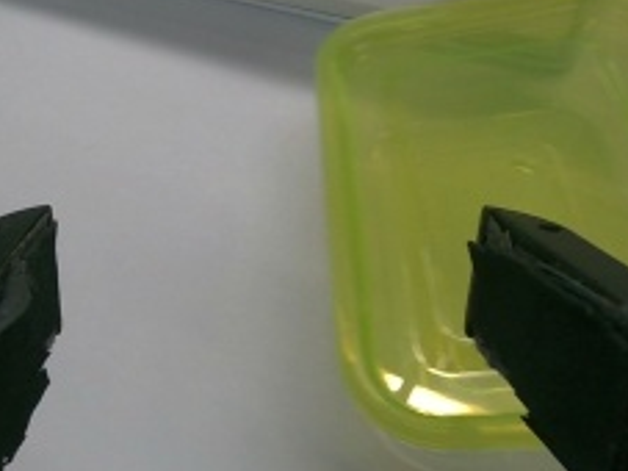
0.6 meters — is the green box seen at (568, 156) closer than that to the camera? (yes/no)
Yes
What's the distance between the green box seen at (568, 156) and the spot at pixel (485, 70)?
About 0.051 meters
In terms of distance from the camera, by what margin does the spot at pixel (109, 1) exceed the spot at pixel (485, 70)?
About 0.081 meters
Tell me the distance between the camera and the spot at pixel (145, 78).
About 0.299 meters
